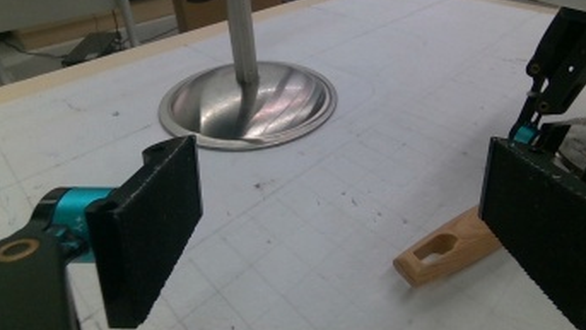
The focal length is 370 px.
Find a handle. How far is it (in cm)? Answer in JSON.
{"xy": [462, 243], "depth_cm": 17.2}
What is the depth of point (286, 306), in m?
0.17
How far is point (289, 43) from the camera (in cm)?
42.4
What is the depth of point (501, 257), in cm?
18.6
